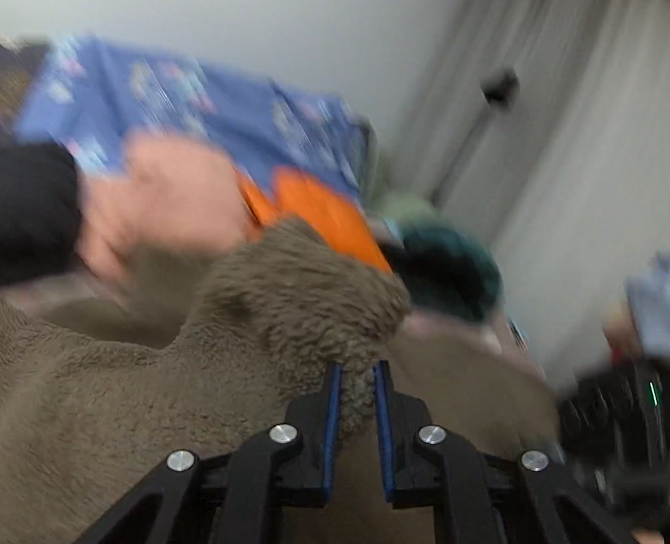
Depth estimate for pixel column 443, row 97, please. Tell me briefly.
About 4.9 feet.
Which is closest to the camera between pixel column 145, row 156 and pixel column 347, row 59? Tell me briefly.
Pixel column 145, row 156, by the look of it.
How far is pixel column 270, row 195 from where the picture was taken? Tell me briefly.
Roughly 1.7 feet.
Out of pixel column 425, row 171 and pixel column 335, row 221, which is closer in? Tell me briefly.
Pixel column 335, row 221, it seems.
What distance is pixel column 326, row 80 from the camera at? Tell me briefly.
Roughly 4.6 feet.
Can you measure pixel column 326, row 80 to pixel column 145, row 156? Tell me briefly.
Looks like 4.2 feet.
